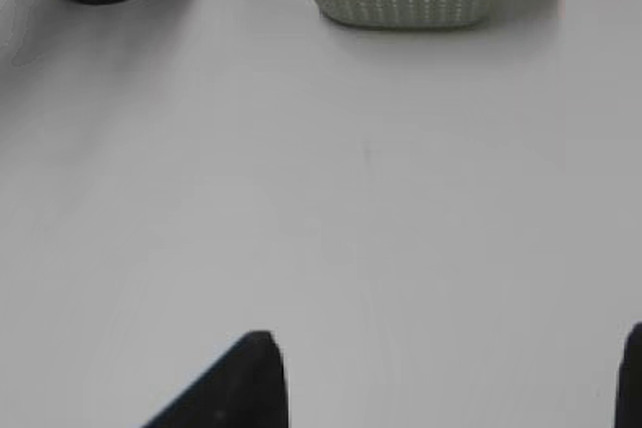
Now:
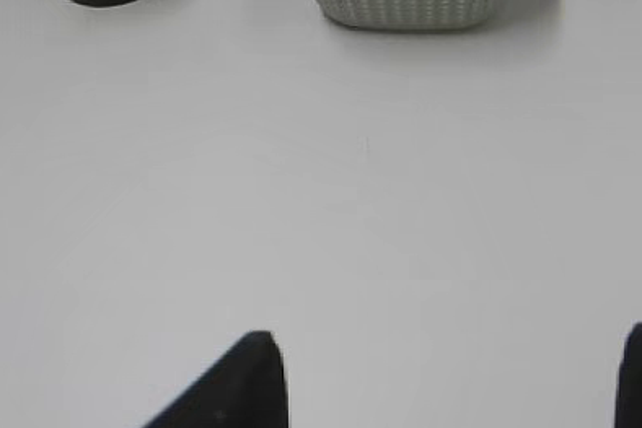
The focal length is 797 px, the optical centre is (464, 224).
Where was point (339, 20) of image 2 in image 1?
[337, 18]
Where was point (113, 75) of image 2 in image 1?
[110, 74]
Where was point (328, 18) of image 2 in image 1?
[326, 17]
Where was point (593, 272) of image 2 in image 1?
[592, 272]
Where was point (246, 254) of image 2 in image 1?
[244, 254]
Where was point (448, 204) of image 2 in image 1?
[447, 203]
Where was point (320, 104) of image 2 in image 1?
[318, 103]
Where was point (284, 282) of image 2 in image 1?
[282, 282]
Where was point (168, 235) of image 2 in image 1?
[165, 234]
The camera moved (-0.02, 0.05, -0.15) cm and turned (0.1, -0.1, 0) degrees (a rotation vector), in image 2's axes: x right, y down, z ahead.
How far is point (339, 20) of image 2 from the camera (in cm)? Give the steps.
Match in image 1: (337, 18)
Lens distortion: small
Corrected for the turn = (337, 18) rotated by (-0.1, 0.1, 0) degrees = (338, 20)
Parallax in x = 338 - 339 = -1 px, too small to triangulate
Estimated depth ≈ 51.0 cm
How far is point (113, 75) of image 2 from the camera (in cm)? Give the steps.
Match in image 1: (110, 74)
Lens distortion: small
Corrected for the turn = (110, 74) rotated by (-0.1, 0.1, 0) degrees = (112, 76)
Parallax in x = 112 - 113 = -1 px, too small to triangulate
Estimated depth ≈ 49.0 cm
